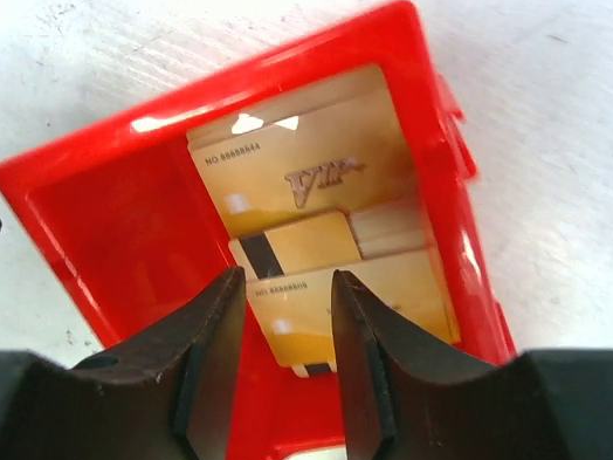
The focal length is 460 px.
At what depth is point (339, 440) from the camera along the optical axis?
0.20 m

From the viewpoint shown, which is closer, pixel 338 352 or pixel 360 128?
pixel 338 352

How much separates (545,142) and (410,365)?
0.14 meters

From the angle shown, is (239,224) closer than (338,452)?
Yes

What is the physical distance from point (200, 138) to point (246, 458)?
13.8cm

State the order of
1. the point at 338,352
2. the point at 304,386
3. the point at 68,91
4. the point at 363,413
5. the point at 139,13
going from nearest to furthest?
the point at 363,413 → the point at 338,352 → the point at 139,13 → the point at 68,91 → the point at 304,386

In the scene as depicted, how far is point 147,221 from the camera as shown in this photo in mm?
169

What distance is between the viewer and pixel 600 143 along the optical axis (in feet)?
0.56

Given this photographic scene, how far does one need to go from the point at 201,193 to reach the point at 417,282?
10.0cm

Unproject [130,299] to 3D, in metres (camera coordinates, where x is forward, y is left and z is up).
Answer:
(0.155, 0.060, -0.023)

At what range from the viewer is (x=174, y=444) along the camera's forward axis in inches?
2.61

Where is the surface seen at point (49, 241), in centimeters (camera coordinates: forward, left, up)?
(13.1, 7.4, -0.3)

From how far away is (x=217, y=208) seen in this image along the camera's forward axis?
0.20 m

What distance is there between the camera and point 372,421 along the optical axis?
79mm

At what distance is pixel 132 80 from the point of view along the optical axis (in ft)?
0.61

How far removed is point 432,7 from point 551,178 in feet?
0.26

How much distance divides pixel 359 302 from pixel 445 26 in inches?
4.22

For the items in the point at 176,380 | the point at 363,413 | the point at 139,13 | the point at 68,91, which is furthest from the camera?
the point at 68,91

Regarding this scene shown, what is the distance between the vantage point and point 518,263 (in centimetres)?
19.8

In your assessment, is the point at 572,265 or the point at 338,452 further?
the point at 338,452

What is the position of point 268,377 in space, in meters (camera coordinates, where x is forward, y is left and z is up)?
(0.227, 0.019, -0.072)

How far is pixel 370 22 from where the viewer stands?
0.303 ft

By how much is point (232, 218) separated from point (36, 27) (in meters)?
0.11
